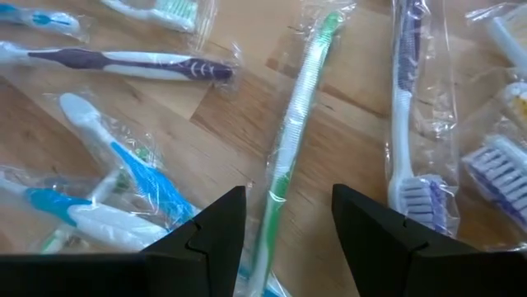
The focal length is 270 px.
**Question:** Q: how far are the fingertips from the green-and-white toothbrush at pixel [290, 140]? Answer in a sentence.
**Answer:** The distance separating the green-and-white toothbrush at pixel [290, 140] from the fingertips is 25 mm.

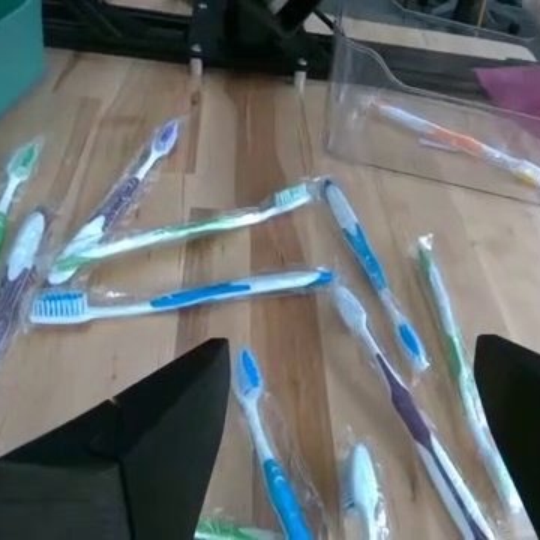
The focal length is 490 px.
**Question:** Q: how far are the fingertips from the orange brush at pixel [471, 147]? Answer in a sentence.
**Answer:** The distance separating the orange brush at pixel [471, 147] from the fingertips is 353 mm.

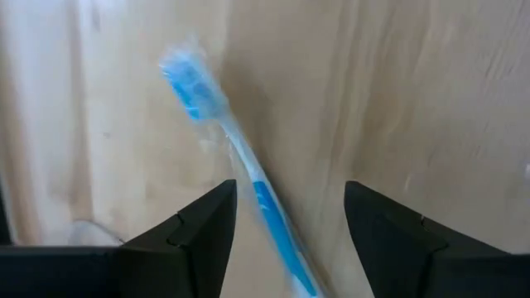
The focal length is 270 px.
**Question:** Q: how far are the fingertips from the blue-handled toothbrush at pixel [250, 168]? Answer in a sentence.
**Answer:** The distance separating the blue-handled toothbrush at pixel [250, 168] from the fingertips is 31 mm.

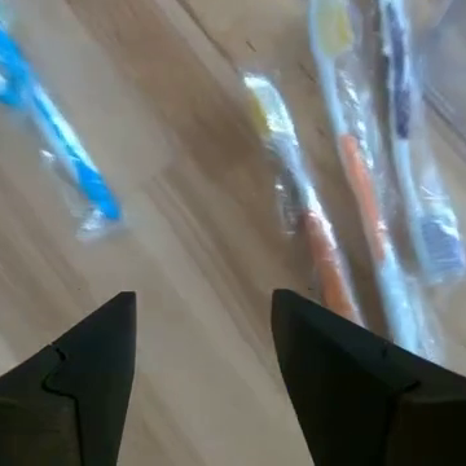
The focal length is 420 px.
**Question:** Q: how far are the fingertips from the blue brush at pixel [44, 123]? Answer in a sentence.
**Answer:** The distance separating the blue brush at pixel [44, 123] from the fingertips is 149 mm.

